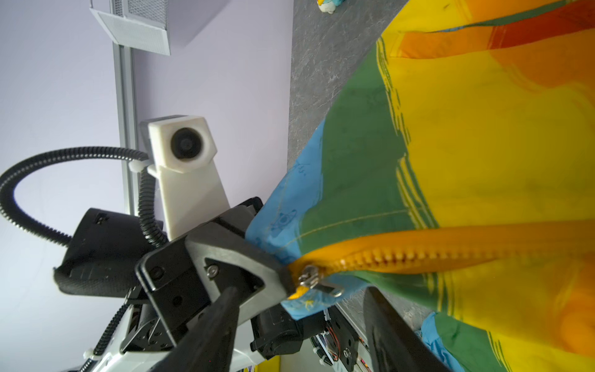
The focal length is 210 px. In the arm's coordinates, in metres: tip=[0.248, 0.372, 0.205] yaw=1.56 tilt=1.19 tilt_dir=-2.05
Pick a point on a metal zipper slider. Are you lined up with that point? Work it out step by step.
Metal zipper slider: at (310, 278)
Going straight down, the gripper lands at: (339, 287)
Error right in the image ≈ 0.000 m
Error up in the image ≈ 0.008 m
Image right, in the arm's axes = (cos(yaw), sin(yaw)) = (cos(1.56), sin(1.56)) = (0.011, 1.000)
Image up, in the arm's axes = (-sin(yaw), cos(yaw)) = (-1.000, 0.011)
Move = error right × image right + error up × image up = 0.000 × (0.011, 1.000) + 0.008 × (-1.000, 0.011) = (-0.008, 0.000) m
Target = tip + move = (0.248, 0.372) + (-0.008, 0.000) = (0.240, 0.372) m
Length of the move = √((-0.008)² + 0.000²) = 0.008 m
Lined up (within 0.02 m)? 0.008 < 0.02, so yes
